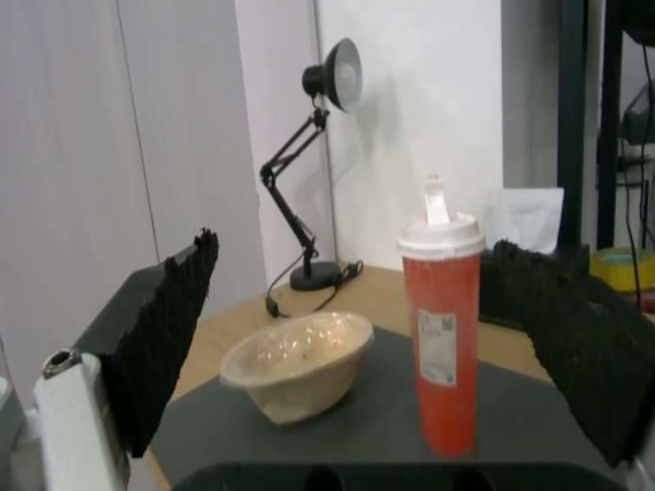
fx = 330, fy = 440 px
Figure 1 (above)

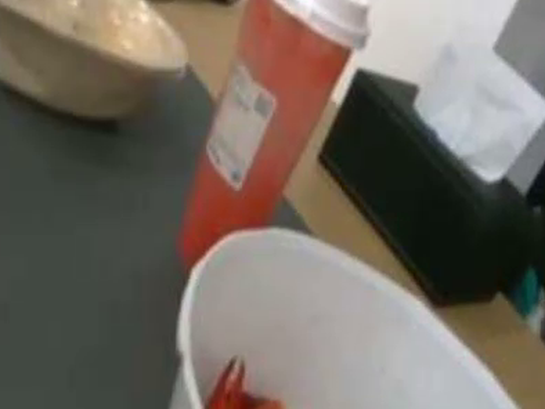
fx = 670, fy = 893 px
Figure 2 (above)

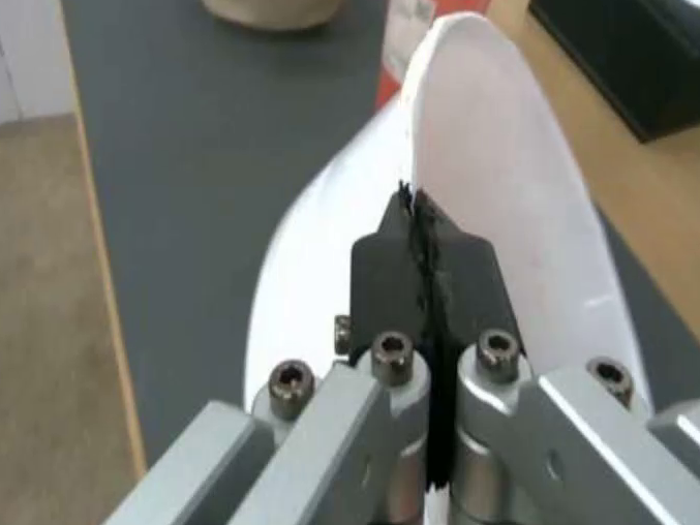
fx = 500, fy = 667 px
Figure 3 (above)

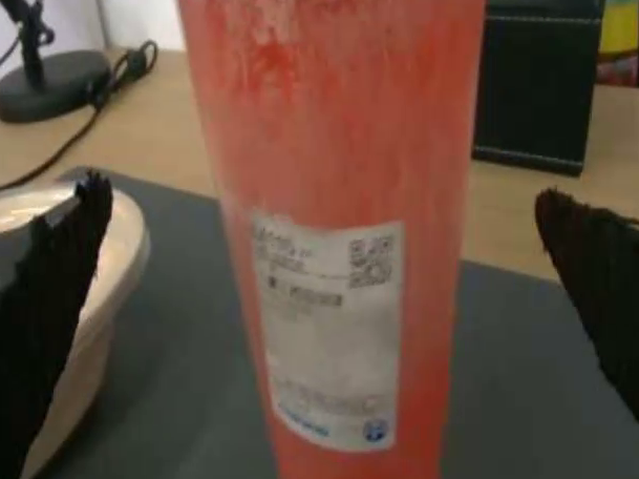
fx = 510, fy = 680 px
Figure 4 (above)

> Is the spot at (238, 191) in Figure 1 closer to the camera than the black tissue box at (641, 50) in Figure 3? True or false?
False
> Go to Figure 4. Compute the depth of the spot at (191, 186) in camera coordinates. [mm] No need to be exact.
428
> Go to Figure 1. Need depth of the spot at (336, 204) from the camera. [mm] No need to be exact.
1083
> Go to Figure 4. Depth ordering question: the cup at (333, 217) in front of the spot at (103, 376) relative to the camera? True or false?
True
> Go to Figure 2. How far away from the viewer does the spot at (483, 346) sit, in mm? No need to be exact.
681
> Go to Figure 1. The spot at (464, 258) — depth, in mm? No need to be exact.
306
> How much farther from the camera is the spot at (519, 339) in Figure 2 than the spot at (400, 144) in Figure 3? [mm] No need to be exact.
591
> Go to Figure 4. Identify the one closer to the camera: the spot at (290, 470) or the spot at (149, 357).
spot at (290, 470)
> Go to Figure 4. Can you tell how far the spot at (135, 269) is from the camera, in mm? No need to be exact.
231
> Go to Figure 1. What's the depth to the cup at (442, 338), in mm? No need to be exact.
324
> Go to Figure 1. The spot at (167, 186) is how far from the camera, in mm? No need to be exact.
1107
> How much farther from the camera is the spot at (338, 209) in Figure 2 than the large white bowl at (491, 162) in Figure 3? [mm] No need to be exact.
496
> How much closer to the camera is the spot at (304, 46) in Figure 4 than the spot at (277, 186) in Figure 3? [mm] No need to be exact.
297
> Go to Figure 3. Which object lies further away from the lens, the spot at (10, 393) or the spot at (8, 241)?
spot at (8, 241)
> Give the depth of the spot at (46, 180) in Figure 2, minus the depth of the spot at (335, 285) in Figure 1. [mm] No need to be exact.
-374
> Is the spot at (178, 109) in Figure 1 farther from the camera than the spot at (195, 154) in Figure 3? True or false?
True
